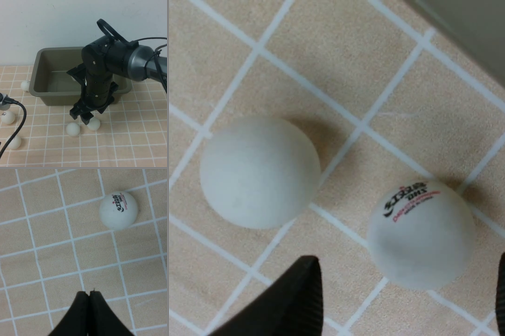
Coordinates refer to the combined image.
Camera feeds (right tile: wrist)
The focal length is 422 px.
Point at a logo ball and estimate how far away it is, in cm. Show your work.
Position in the image: (421, 235)
Edges: (413, 289), (429, 181)
Size in the image = sqrt((429 - 413)^2 + (289 - 181)^2) = 109 px
Physical size: about 3.8 cm
Distance from the camera = focal length * physical size / size in the image = 422 * 3.8 / 109 = 14.7 cm
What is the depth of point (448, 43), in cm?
15.7
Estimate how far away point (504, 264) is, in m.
0.109
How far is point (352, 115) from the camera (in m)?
0.164
